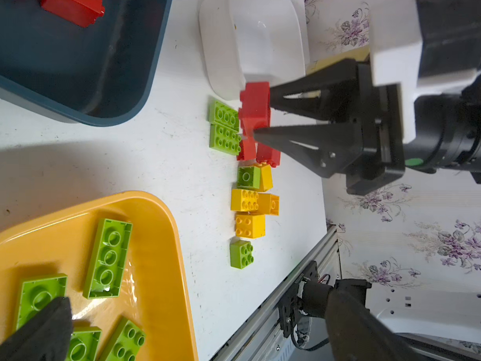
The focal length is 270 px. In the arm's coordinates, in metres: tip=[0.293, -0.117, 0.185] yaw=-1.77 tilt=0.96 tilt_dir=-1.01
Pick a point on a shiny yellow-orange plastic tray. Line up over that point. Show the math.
Shiny yellow-orange plastic tray: pixel (43, 247)
Going straight down, the gripper lands at: (41, 248)
Gap right in the image ≈ 0.002 m
Gap up in the image ≈ 0.000 m
Image right, in the arm's axes = (cos(yaw), sin(yaw)) = (cos(-1.77), sin(-1.77)) = (-0.198, -0.980)
Image up, in the arm's axes = (-sin(yaw), cos(yaw)) = (0.980, -0.198)
Move = gap right × image right + gap up × image up = 0.002 × (-0.198, -0.980) + 0.000 × (0.980, -0.198) = (0.000, -0.002) m
Target = tip + move = (0.293, -0.117) + (0.000, -0.002) = (0.293, -0.119) m
Distance to move = √(0.000² + (-0.002)²) = 0.002 m
Lined up before moving (within 0.02 m)? 0.002 < 0.02, so yes
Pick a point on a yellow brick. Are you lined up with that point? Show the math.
Yellow brick: pixel (250, 222)
Going straight down, the gripper lands at: (41, 248)
Gap right in the image ≈ 0.284 m
Gap up in the image ≈ 0.000 m
Image right, in the arm's axes = (cos(yaw), sin(yaw)) = (cos(-1.77), sin(-1.77)) = (-0.198, -0.980)
Image up, in the arm's axes = (-sin(yaw), cos(yaw)) = (0.980, -0.198)
Move = gap right × image right + gap up × image up = 0.284 × (-0.198, -0.980) + 0.000 × (0.980, -0.198) = (-0.056, -0.278) m
Target = tip + move = (0.293, -0.117) + (-0.056, -0.278) = (0.237, -0.395) m
Distance to move = √((-0.056)² + (-0.278)²) = 0.284 m
Lined up (within 0.02 m)? 0.284 ≥ 0.02, so no
